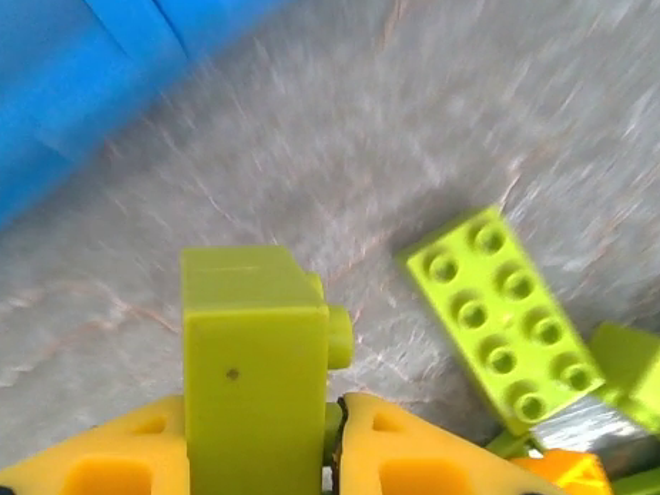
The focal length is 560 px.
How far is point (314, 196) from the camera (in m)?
0.188
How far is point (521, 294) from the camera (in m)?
0.167
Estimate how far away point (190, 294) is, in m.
0.080
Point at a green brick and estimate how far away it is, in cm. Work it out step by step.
Pixel: (250, 348)
Endpoints: (184, 405), (324, 402)
Apparent size = √((324 - 184)² + (405 - 402)²) = 140 px
True size ≈ 1.9 cm
Depth = focal length · true size / apparent size = 560 · 1.9 / 140 = 7.6 cm
